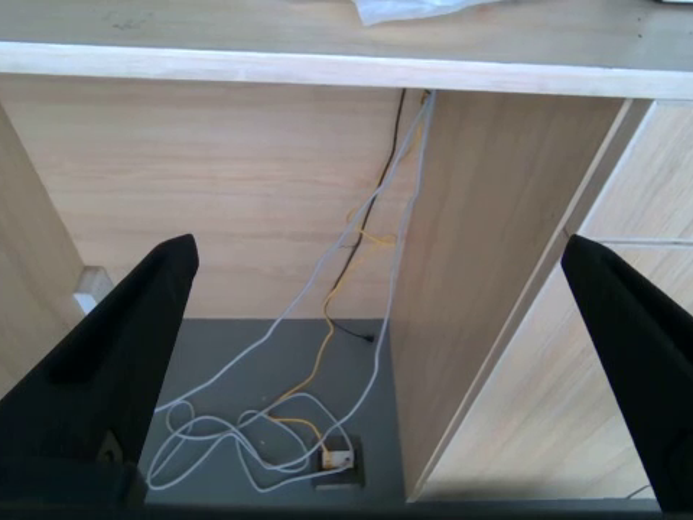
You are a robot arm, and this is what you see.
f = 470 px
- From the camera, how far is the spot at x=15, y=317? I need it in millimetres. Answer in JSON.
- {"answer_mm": 860}
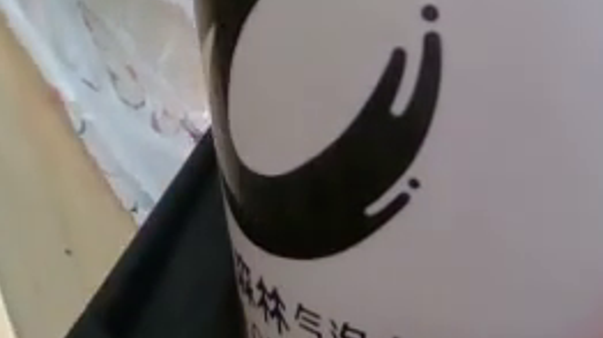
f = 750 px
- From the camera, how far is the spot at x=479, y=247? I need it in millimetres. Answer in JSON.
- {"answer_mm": 67}
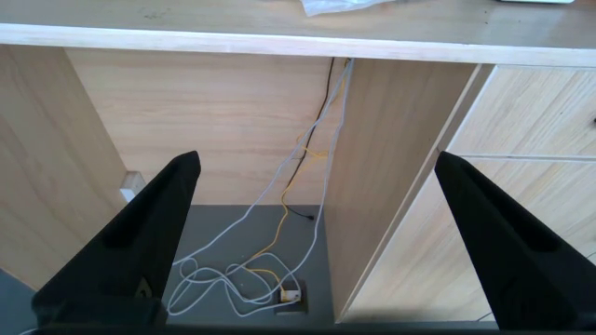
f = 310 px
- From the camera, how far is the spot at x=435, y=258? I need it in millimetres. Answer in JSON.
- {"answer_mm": 599}
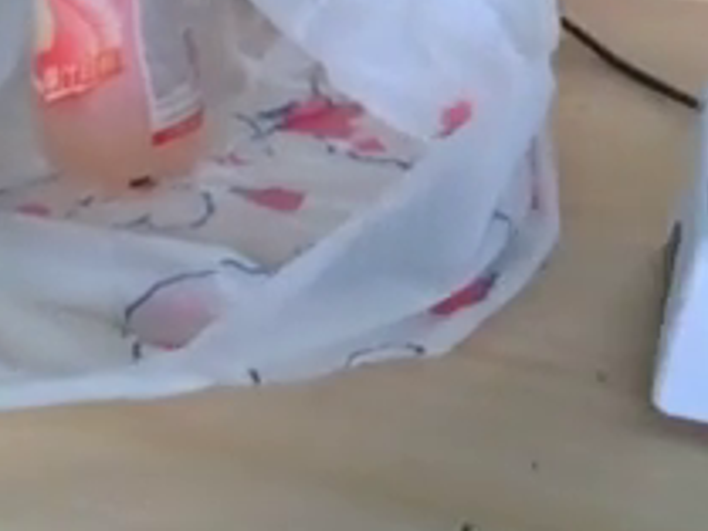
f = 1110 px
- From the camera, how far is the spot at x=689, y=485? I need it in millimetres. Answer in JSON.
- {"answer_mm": 318}
